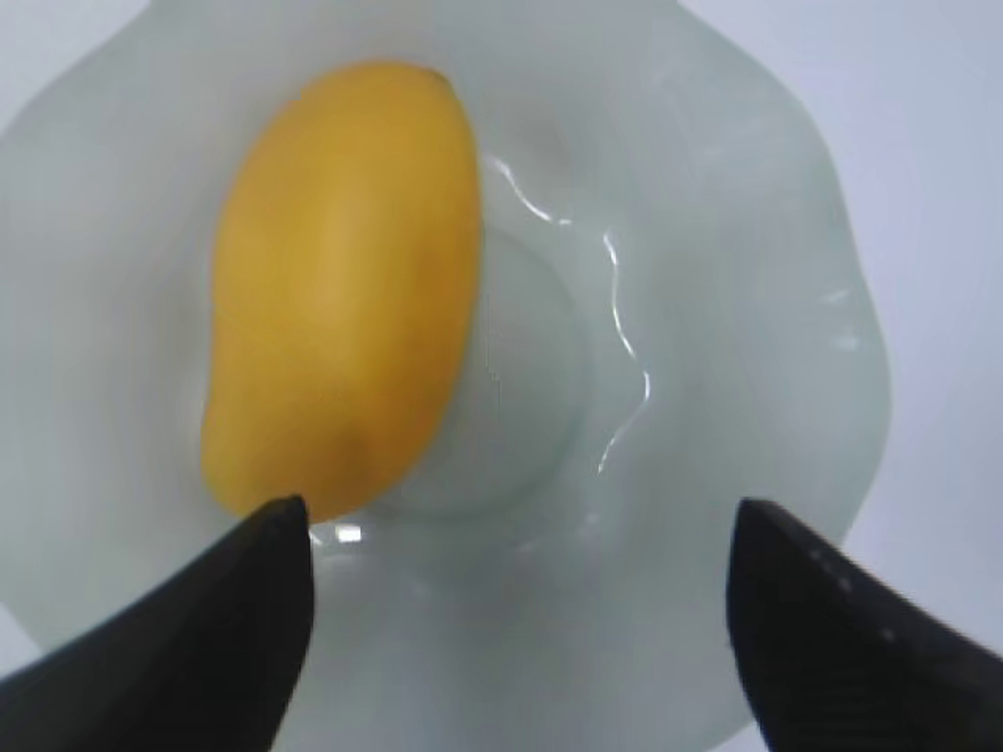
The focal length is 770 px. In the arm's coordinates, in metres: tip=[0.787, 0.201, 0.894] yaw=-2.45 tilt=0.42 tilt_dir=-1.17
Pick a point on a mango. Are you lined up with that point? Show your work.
Mango: at (347, 262)
Where the gripper would land: (466, 480)
Gap right in the picture ≈ -0.031 m
Gap up in the picture ≈ 0.055 m
Picture right, in the arm's axes = (cos(yaw), sin(yaw)) = (cos(-2.45), sin(-2.45)) = (-0.770, -0.638)
Picture up, in the arm's axes = (-sin(yaw), cos(yaw)) = (0.638, -0.770)
Move = gap right · picture right + gap up · picture up = -0.031 · (-0.770, -0.638) + 0.055 · (0.638, -0.770) = (0.059, -0.023) m
New position = tip + move = (0.787, 0.201) + (0.059, -0.023) = (0.846, 0.178) m
Length of the move = √(0.059² + (-0.023)²) = 0.063 m
Lined up (within 0.02 m)? 0.063 ≥ 0.02, so no
